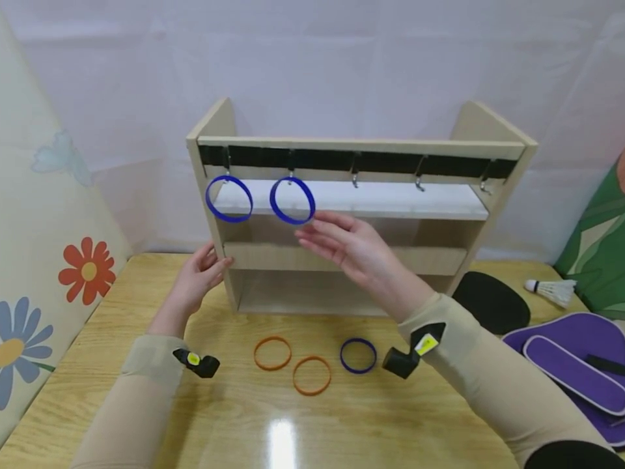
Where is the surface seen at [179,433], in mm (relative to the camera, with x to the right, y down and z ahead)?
(-196, 322, 455)

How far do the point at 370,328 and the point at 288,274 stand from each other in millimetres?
209

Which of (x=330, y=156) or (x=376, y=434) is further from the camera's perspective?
(x=376, y=434)

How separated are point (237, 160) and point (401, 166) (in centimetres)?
20.3

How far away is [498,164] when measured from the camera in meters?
0.402

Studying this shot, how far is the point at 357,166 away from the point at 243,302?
1.311 feet

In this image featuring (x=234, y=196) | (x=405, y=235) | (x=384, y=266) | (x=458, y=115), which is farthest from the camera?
(x=405, y=235)

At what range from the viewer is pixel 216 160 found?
1.250 ft

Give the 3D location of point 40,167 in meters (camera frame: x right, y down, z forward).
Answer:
(-0.449, -0.122, 0.500)

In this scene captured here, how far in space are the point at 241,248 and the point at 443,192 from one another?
13.62 inches

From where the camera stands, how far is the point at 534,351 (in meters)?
0.542

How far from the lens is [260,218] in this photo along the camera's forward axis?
0.704m

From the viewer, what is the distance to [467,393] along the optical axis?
339 mm

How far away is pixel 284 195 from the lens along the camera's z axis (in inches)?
17.84

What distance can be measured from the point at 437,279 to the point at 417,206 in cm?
17.3

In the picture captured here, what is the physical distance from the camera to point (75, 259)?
1.869ft

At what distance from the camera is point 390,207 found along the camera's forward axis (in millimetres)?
455

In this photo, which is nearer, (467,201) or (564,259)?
(467,201)

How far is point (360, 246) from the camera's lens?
1.241 feet

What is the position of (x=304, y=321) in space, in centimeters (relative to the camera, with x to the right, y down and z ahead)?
(-1.7, 18.7, 61.9)

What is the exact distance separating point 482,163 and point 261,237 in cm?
47.6

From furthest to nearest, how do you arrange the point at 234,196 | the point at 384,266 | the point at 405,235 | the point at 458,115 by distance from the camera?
1. the point at 405,235
2. the point at 458,115
3. the point at 234,196
4. the point at 384,266

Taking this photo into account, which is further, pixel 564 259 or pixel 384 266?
pixel 564 259
